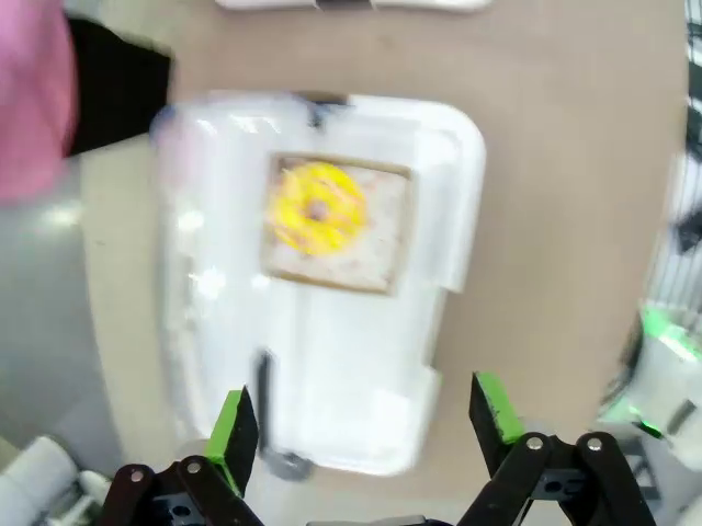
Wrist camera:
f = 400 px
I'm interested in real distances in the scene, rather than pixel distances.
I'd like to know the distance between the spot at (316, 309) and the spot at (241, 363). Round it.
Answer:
13 centimetres.
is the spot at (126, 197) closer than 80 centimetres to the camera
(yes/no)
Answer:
Yes.
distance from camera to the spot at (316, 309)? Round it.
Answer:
44 centimetres.
